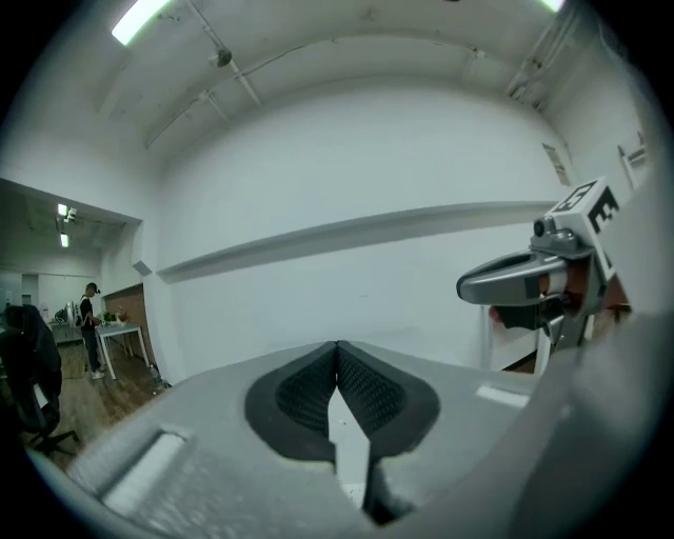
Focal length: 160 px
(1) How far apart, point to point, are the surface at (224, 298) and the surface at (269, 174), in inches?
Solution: Approximately 45 inches
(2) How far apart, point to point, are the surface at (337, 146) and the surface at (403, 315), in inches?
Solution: Approximately 51 inches
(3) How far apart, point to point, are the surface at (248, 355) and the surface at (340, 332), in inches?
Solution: Approximately 34 inches
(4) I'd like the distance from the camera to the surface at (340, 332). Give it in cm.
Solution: Approximately 106 centimeters
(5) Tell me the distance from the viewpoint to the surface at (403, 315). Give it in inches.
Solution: Approximately 40 inches
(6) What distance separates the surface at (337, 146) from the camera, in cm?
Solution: Approximately 101 centimeters
